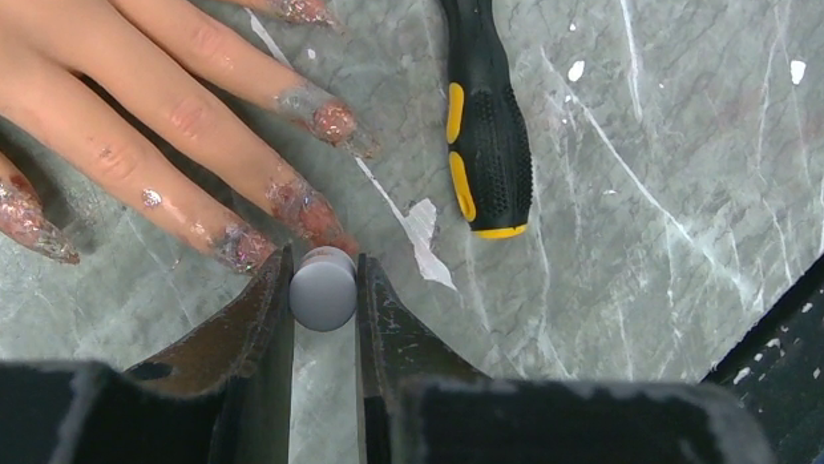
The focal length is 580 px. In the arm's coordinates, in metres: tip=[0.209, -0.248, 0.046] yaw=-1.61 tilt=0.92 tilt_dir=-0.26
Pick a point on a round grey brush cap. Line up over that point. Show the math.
Round grey brush cap: pixel (322, 287)
Going straight down, the gripper lands at: (304, 253)
Offset right in the picture: about -0.008 m (measured parallel to the ground, though from here the point appears right of the landing spot)
Offset up in the picture: about -0.001 m
Picture right, in the arm's axes = (cos(yaw), sin(yaw)) = (cos(-1.61), sin(-1.61)) = (-0.039, -0.999)
Picture up, in the arm's axes = (-sin(yaw), cos(yaw)) = (0.999, -0.039)
Move = offset right * picture right + offset up * picture up = -0.008 * (-0.039, -0.999) + (-0.001) * (0.999, -0.039) = (-0.001, 0.008) m
Target = tip + move = (0.209, -0.248) + (-0.001, 0.008) = (0.208, -0.240) m
Length of the move = sqrt((-0.001)^2 + 0.008^2) = 0.008 m
Lined up before the move (within 0.02 m)? 0.008 < 0.02, so yes
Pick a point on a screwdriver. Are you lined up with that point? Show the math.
Screwdriver: pixel (487, 134)
Going straight down, the gripper lands at: (304, 253)
Offset right in the picture: about 0.050 m
Offset up in the picture: about 0.038 m
Picture right, in the arm's axes = (cos(yaw), sin(yaw)) = (cos(-1.61), sin(-1.61)) = (-0.039, -0.999)
Picture up, in the arm's axes = (-sin(yaw), cos(yaw)) = (0.999, -0.039)
Move = offset right * picture right + offset up * picture up = 0.050 * (-0.039, -0.999) + 0.038 * (0.999, -0.039) = (0.036, -0.051) m
Target = tip + move = (0.209, -0.248) + (0.036, -0.051) = (0.245, -0.299) m
Length of the move = sqrt(0.036^2 + (-0.051)^2) = 0.062 m
Lined up (within 0.02 m)? 0.062 >= 0.02, so no
